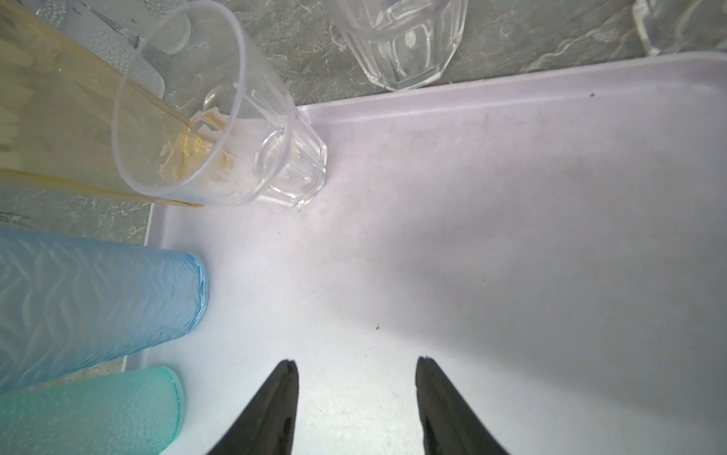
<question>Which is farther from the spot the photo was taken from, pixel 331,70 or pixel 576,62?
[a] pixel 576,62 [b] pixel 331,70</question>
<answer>b</answer>
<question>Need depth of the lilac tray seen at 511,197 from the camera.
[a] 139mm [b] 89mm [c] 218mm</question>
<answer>a</answer>
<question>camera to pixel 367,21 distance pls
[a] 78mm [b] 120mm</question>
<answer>b</answer>
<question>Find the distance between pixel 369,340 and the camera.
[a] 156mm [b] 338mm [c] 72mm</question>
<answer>a</answer>
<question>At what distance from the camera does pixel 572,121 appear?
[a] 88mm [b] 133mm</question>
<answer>b</answer>
